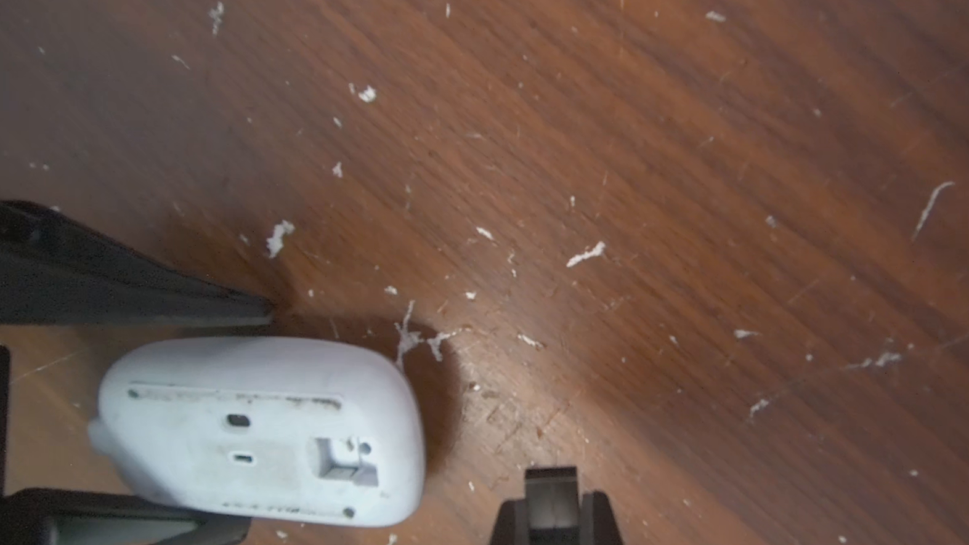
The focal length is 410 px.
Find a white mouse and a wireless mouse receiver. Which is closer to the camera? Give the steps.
White mouse: pixel (255, 432), depth ~ 12.6 cm
Wireless mouse receiver: pixel (549, 490), depth ~ 8.6 cm
Depths: 8.6 < 12.6
Answer: wireless mouse receiver
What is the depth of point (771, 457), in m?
0.12
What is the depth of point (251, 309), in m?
0.14
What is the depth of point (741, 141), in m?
0.11
